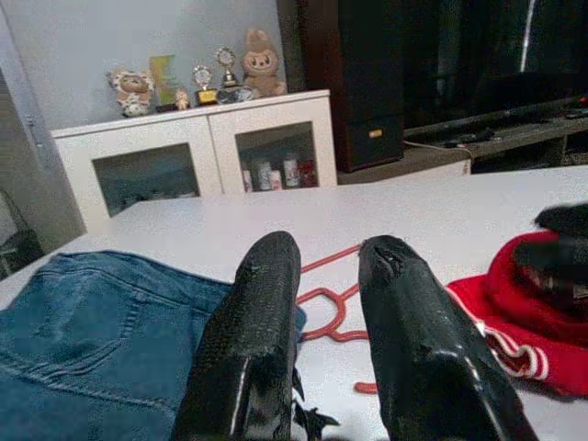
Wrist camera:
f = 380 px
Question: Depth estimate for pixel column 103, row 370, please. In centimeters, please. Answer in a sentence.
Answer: Pixel column 103, row 370 lies at roughly 24 centimeters from the camera.

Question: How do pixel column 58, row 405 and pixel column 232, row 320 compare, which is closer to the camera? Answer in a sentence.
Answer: Comparing pixel column 58, row 405 and pixel column 232, row 320, the smaller distance from the camera belongs to pixel column 232, row 320.

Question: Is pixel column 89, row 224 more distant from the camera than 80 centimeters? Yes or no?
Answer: Yes.

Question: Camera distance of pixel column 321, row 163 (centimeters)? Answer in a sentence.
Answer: The z-distance from the camera to pixel column 321, row 163 is 116 centimeters.

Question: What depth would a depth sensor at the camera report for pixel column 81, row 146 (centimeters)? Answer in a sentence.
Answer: In camera coordinates, pixel column 81, row 146 has a depth of 92 centimeters.

